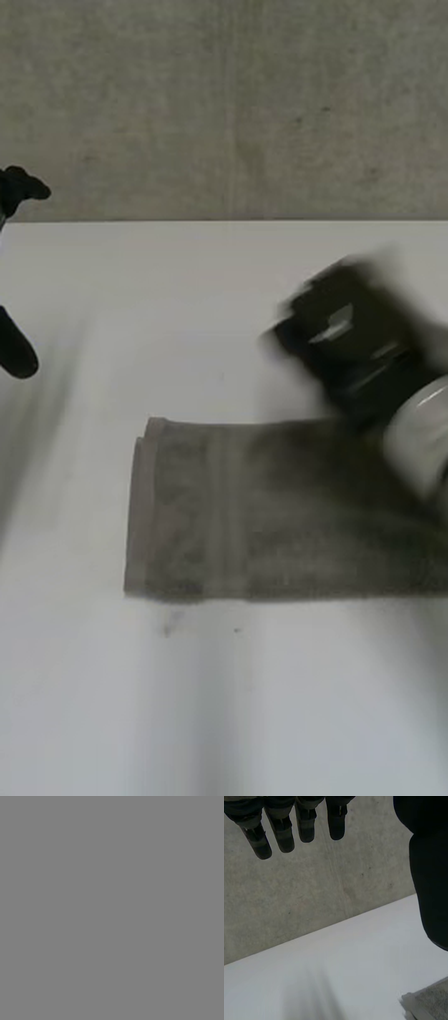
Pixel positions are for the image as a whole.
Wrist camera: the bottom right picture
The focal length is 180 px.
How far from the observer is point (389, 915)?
660 millimetres

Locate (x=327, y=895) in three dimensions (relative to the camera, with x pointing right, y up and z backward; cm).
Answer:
(-3.0, 4.5, -69.5)

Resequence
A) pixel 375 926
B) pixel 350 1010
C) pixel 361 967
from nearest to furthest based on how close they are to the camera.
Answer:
pixel 350 1010, pixel 361 967, pixel 375 926

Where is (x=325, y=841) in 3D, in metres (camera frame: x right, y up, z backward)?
(-0.035, 0.235, -0.650)

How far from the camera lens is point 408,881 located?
785 mm

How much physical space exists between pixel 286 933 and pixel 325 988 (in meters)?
0.34

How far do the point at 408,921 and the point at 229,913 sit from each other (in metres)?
0.58

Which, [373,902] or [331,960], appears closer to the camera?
[331,960]

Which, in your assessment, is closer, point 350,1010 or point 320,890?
point 350,1010

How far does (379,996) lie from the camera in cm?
33.5

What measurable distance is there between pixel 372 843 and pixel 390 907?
10.26 inches

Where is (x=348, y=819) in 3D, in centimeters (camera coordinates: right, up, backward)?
(4.3, 31.5, -65.4)

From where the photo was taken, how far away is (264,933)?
658mm

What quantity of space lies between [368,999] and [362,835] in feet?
1.84

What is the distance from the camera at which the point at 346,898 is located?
719 millimetres

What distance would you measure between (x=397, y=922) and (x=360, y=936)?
0.446ft

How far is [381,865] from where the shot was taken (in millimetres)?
730

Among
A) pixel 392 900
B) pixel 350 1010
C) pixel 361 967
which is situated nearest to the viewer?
pixel 350 1010

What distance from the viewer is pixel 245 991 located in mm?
459

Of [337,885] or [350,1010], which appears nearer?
[350,1010]

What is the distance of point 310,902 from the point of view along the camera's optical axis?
0.68m

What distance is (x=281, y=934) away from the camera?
26.64 inches

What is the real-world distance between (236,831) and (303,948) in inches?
16.43
